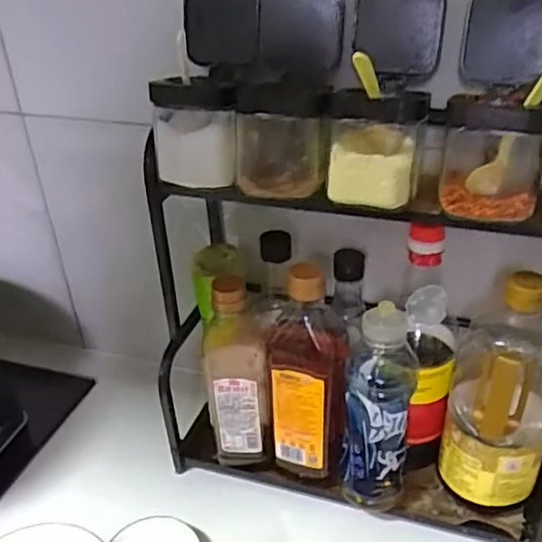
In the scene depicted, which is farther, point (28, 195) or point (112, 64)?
point (28, 195)

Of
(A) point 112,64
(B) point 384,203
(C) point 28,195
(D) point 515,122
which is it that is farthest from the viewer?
(C) point 28,195

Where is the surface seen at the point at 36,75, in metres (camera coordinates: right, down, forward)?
(-0.289, -0.239, 0.802)

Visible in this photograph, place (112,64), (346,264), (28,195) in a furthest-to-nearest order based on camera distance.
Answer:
(28,195), (112,64), (346,264)

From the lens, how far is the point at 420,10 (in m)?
0.52

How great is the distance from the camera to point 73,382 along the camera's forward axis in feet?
2.82

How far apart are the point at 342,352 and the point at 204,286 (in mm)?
160

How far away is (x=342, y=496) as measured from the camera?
663 millimetres

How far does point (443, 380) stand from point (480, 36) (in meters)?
0.32

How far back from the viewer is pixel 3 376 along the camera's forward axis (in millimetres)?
839

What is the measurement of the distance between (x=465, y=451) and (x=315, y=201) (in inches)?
11.17

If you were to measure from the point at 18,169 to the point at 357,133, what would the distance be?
1.702 ft

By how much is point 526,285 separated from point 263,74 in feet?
0.99

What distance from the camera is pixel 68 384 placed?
859 mm

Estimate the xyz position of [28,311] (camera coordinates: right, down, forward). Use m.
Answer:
(-0.342, 0.058, 0.901)

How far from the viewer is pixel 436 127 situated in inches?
21.72

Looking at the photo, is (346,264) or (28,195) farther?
(28,195)

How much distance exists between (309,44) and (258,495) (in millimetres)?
469

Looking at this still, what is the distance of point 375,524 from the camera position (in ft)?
2.10

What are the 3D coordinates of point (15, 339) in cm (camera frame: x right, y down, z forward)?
(-36.5, 9.9, 91.3)

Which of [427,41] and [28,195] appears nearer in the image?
[427,41]

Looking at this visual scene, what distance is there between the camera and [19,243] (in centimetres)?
95.3

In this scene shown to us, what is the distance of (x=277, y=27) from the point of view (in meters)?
0.58
